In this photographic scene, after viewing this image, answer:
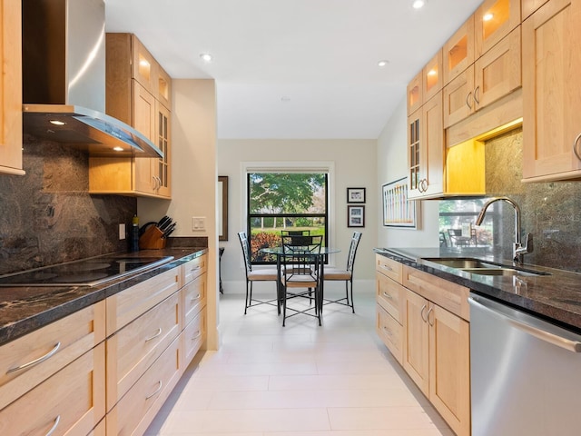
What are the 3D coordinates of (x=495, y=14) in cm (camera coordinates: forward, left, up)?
(165, -115, 114)

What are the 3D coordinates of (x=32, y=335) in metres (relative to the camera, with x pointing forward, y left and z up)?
(0.80, 0.70, -0.32)

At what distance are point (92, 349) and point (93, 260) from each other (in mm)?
998

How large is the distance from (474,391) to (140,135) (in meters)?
2.06

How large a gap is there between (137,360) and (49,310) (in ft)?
2.14

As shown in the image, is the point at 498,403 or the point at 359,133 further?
the point at 359,133

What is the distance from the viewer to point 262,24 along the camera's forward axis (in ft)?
6.36

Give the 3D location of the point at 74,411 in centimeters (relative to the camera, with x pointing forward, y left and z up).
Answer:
(97, 71, -64)

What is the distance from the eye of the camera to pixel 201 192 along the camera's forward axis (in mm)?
2635

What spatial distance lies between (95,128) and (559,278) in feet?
7.39

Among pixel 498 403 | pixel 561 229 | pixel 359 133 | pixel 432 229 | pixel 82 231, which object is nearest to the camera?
pixel 498 403

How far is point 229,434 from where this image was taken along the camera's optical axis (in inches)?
62.4

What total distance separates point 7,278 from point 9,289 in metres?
0.30

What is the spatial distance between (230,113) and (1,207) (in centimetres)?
285

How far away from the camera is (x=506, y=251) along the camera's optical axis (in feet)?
6.24

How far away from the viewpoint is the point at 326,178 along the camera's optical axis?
15.5 ft

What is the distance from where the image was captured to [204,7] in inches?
70.4

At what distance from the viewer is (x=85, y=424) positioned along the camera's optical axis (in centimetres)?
102

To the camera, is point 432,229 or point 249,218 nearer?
point 432,229

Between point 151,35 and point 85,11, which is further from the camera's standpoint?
point 151,35

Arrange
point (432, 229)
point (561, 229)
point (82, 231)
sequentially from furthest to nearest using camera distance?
1. point (432, 229)
2. point (82, 231)
3. point (561, 229)

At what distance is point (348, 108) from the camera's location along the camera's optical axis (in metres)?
3.79

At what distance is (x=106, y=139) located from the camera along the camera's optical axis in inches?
65.8
